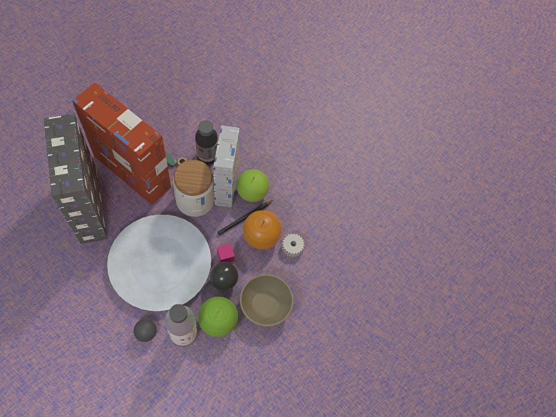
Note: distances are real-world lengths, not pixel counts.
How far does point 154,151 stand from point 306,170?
1.194 ft

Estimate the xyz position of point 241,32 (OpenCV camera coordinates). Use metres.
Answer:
(-0.090, -0.436, 1.453)

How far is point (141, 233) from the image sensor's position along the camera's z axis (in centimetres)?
119.6

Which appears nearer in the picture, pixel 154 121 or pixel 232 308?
pixel 232 308

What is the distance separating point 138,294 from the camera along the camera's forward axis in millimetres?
1142

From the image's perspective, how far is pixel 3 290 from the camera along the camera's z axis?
1.134 m

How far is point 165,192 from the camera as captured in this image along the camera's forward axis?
124.8 centimetres

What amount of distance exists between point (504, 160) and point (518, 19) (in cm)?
45.0

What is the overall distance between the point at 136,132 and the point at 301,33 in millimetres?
592

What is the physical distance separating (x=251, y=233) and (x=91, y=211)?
0.306 meters

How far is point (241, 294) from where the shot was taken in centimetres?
113.4

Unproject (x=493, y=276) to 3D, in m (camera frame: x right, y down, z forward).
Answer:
(0.452, 0.142, 1.233)

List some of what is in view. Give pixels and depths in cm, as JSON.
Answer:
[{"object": "ball", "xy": [224, 276], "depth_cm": 112.6}, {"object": "jar", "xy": [194, 187], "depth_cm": 113.8}, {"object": "plate", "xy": [158, 262], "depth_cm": 118.0}, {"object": "bowl", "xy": [266, 299], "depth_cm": 116.6}]

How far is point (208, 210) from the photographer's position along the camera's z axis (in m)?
1.229

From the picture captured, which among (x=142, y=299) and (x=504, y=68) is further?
(x=504, y=68)

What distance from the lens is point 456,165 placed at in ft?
4.402

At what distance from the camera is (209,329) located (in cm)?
108.1

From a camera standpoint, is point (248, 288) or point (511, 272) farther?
point (511, 272)
